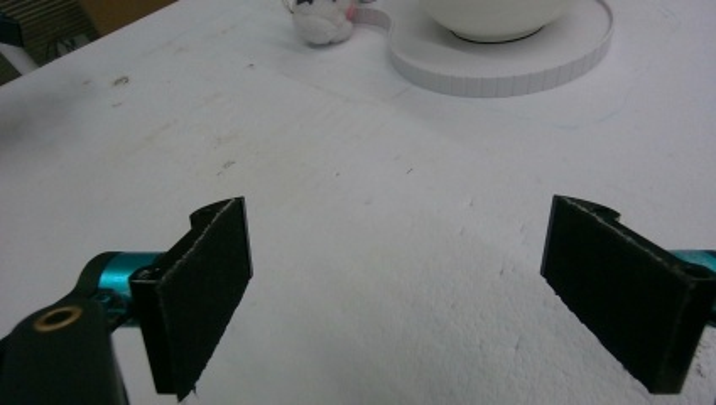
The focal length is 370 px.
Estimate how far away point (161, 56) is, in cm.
41.9
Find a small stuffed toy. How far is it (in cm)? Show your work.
Position in the image: (331, 29)
Edges: (294, 22), (350, 22)
Size in pixels = 350 - 294 = 56 px
Real size ≈ 5.1 cm
Depth = focal length · real size / size in pixels = 370 · 5.1 / 56 = 33.7 cm
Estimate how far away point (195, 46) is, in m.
0.417
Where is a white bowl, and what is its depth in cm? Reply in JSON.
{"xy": [483, 21], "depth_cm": 24.6}
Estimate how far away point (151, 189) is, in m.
0.251
